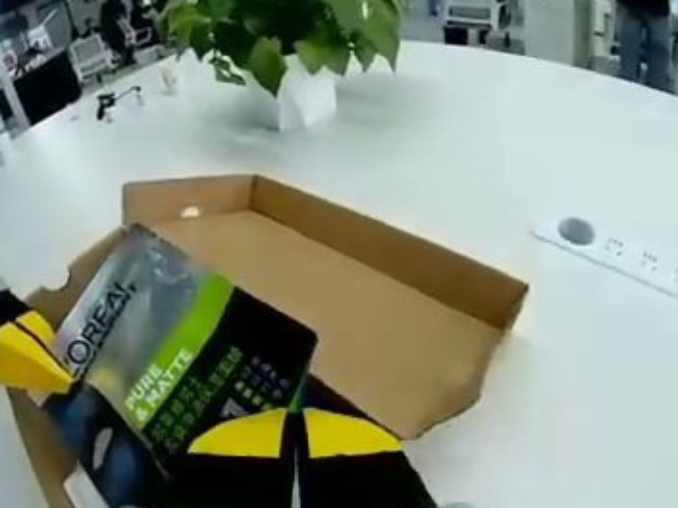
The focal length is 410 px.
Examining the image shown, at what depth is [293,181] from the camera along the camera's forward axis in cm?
50.7

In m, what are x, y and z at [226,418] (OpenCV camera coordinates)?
(-0.040, 0.061, 0.136)

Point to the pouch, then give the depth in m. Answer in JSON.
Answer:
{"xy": [182, 356], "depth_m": 0.153}

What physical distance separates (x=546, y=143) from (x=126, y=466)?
57.3 cm

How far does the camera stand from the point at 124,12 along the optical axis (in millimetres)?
4619

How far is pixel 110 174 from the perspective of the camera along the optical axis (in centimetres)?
63.8

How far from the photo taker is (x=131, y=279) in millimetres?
176

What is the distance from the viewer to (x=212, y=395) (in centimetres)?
14.2

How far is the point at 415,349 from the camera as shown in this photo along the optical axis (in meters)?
0.241

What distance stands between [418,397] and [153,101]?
3.456 ft

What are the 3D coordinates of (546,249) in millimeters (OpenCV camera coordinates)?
(198, -3, 352)

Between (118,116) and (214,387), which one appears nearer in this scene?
(214,387)

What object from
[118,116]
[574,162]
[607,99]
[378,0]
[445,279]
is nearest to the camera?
[445,279]

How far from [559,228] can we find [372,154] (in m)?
0.261

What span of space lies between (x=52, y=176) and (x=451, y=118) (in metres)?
0.797

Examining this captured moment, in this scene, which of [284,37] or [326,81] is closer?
[284,37]

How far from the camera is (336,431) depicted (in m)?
0.094

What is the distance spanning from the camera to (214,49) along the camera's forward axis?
51.0 cm
